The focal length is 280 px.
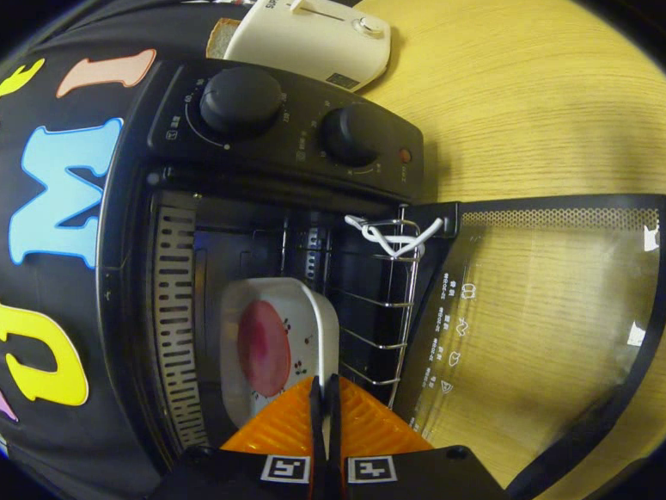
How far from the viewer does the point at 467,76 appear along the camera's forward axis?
0.164 m

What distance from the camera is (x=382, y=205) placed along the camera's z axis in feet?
0.519

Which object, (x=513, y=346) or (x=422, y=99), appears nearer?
(x=513, y=346)

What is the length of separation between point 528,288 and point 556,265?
0.074ft

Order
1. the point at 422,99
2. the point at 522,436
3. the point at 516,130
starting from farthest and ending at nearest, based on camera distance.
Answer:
1. the point at 422,99
2. the point at 516,130
3. the point at 522,436

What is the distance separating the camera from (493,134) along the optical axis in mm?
149

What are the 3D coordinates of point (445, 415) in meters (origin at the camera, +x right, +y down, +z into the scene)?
(0.075, 0.123, 0.139)

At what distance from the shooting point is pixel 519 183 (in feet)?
0.440

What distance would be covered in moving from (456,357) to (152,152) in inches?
8.02

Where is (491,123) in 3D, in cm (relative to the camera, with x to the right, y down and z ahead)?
(11.0, -10.4, 15.1)

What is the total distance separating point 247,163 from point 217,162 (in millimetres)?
13

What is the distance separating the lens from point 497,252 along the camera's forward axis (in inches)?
5.57

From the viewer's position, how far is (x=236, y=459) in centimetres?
5.1

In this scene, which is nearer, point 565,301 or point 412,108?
point 565,301

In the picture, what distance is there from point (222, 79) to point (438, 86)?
0.191 meters

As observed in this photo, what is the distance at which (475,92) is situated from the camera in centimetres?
16.0

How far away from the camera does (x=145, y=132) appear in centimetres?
8.6
